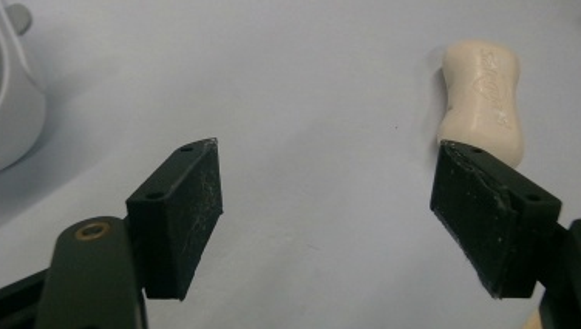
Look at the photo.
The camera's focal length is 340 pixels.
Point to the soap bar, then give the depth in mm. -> (482,101), 195mm
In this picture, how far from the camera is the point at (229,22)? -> 249mm
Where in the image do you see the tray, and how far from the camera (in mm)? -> not found
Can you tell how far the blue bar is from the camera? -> no blue bar in this image
